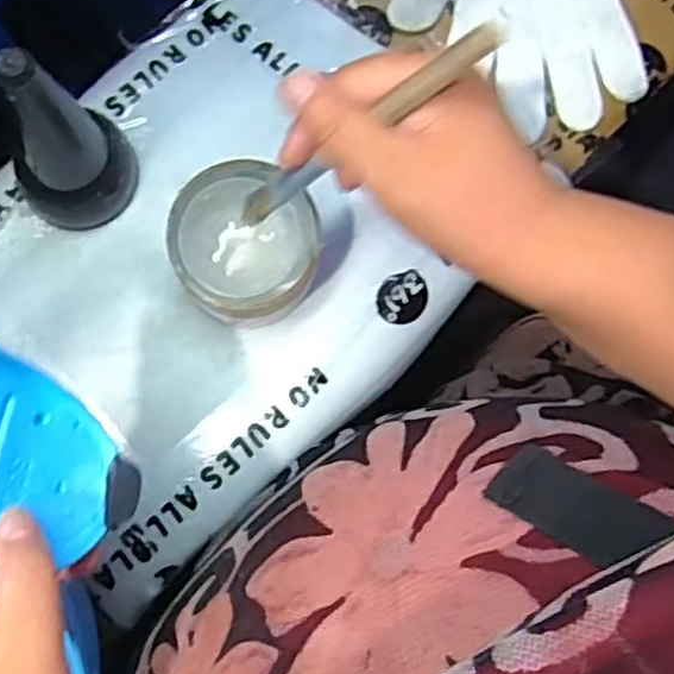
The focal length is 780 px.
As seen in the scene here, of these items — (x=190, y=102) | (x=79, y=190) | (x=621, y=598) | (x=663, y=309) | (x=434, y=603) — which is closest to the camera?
(x=621, y=598)

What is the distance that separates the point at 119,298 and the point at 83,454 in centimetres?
16.4

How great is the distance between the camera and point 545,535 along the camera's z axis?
272 mm

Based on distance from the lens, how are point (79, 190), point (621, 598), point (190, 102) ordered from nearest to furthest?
point (621, 598) < point (79, 190) < point (190, 102)

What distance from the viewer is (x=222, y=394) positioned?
450mm

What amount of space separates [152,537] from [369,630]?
0.667 ft

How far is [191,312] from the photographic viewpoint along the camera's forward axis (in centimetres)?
45.6

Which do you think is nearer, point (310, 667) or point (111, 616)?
point (310, 667)

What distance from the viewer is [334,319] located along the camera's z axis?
45.8 cm

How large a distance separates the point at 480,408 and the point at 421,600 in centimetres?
11.0

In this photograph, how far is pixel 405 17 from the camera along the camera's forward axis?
0.489 m

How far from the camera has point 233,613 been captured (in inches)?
12.14

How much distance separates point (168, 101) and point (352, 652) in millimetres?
341

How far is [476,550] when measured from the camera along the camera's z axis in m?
0.274

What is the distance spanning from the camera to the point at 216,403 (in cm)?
44.9

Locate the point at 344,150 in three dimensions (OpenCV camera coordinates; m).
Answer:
(0.002, -0.073, 0.305)

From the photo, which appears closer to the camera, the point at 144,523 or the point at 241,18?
the point at 144,523

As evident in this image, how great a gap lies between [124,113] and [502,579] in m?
0.347

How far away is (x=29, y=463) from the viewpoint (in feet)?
0.943

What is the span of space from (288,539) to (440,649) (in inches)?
3.28

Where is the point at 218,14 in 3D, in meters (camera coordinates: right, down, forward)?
(-0.075, -0.203, 0.481)

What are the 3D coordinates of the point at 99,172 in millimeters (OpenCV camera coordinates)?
(-132, -91, 421)

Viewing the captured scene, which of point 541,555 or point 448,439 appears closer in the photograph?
point 541,555
